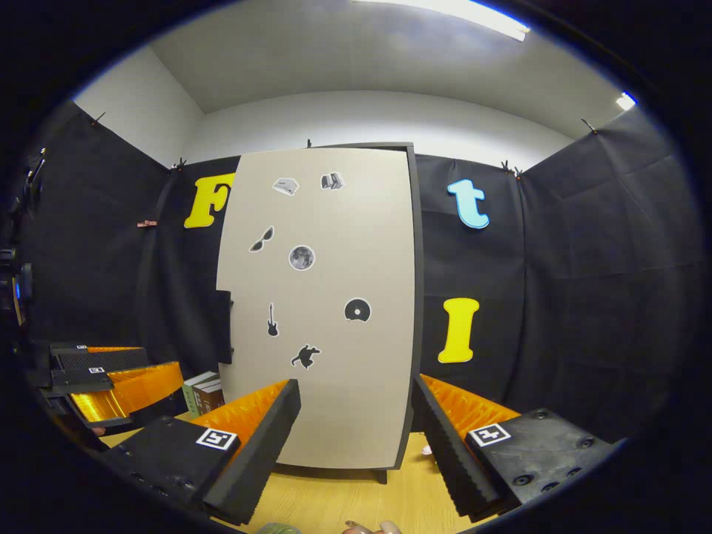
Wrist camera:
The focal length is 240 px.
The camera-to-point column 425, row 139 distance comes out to 111.1 cm.
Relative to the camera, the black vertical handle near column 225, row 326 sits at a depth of 36.6 cm.
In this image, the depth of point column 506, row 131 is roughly 110.1 cm.
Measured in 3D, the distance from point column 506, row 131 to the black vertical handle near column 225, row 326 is 184.9 cm.
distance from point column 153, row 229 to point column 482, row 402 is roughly 140.6 cm
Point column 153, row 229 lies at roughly 88.8 cm from the camera.
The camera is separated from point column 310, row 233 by 41.4 cm.
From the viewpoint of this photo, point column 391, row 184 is 43.6 cm away.
